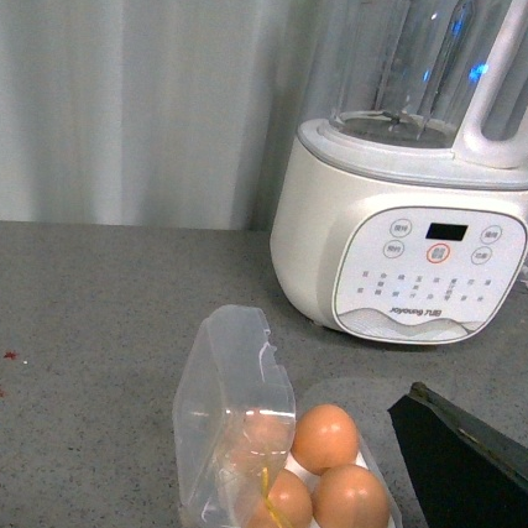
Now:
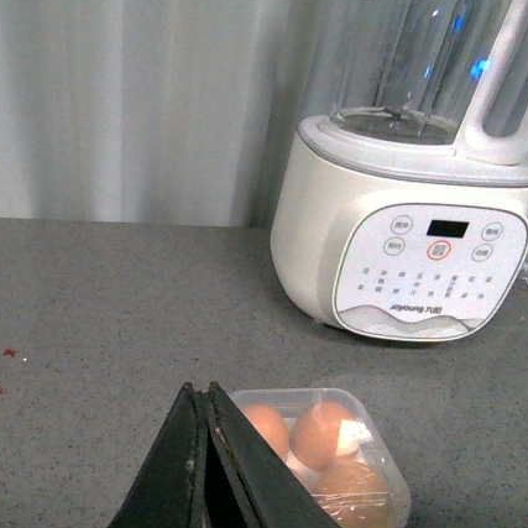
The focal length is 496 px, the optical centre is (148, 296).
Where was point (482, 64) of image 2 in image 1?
[481, 68]
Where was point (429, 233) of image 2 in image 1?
[428, 236]
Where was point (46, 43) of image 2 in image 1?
[47, 47]
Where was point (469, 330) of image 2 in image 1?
[468, 333]
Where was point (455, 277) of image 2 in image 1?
[454, 280]
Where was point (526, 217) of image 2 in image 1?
[524, 220]
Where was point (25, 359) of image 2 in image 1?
[25, 361]
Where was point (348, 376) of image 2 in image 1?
[347, 379]
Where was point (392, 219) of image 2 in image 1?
[391, 222]
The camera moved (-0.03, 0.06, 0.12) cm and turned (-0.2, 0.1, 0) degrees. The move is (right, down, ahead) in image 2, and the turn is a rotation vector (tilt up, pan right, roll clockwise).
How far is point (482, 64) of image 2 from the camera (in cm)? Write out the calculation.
Match in image 1: (481, 68)
Lens distortion: small
Without the rotation = (481, 68) rotated by (0.2, -0.1, 0) degrees = (480, 66)
Parallax in x = 480 - 482 = -2 px, too small to triangulate
Estimated depth ≈ 38.4 cm
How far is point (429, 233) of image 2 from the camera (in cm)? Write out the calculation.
Match in image 1: (428, 236)
Lens distortion: small
Without the rotation = (428, 236) rotated by (0.2, -0.1, 0) degrees = (427, 234)
Parallax in x = 427 - 429 = -2 px, too small to triangulate
Estimated depth ≈ 38.5 cm
